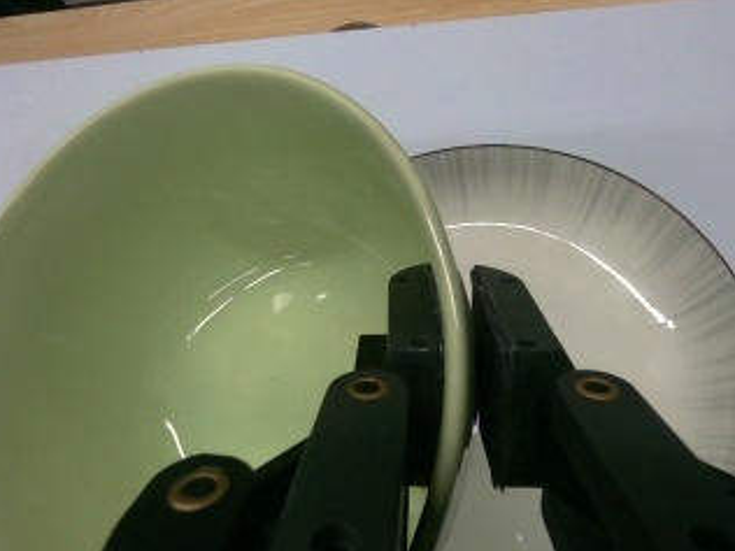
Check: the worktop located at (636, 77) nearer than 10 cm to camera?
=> no
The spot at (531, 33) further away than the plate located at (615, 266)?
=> yes
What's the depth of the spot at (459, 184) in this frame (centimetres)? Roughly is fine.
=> About 21 cm from the camera.
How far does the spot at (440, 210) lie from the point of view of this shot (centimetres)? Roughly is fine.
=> Estimated at 21 cm.
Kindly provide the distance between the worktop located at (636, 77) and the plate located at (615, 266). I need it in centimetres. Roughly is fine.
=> Close to 11 cm.
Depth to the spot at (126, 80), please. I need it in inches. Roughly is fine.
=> 14 in or so.
